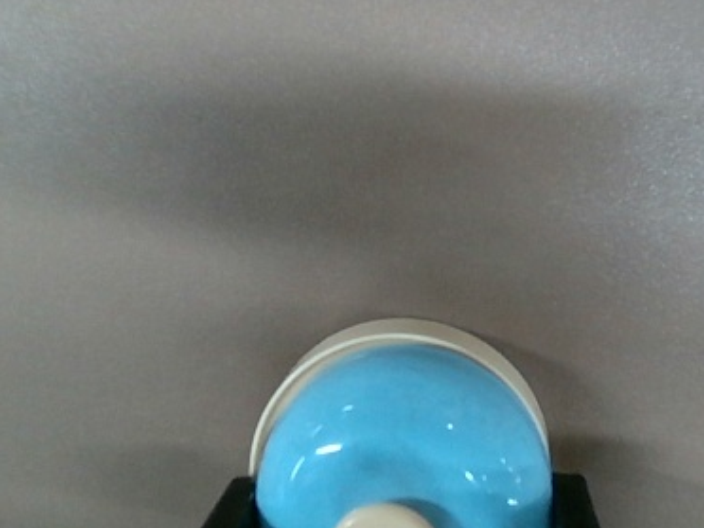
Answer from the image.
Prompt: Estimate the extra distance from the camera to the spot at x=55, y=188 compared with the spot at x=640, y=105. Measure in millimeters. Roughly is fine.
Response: 31 millimeters more distance.

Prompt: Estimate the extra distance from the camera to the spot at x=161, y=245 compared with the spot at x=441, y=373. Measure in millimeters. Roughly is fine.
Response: 34 millimeters more distance.

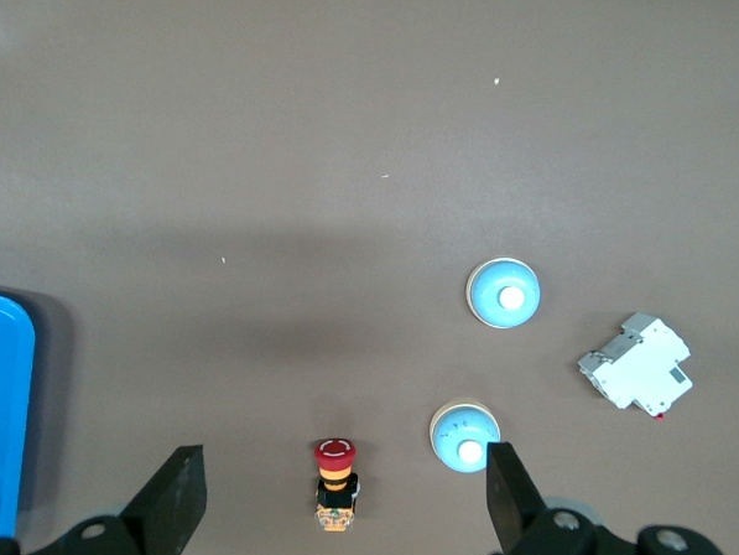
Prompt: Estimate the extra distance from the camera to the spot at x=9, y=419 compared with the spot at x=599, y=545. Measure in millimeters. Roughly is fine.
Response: 372 millimeters more distance.

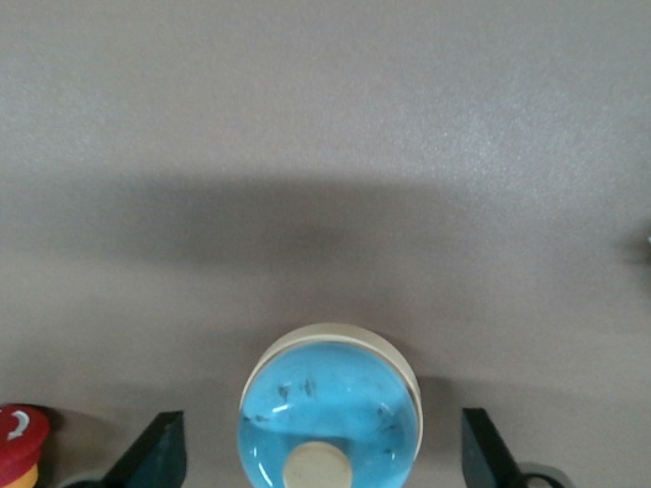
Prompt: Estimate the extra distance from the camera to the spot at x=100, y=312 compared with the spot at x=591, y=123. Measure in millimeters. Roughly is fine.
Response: 29 millimeters more distance.

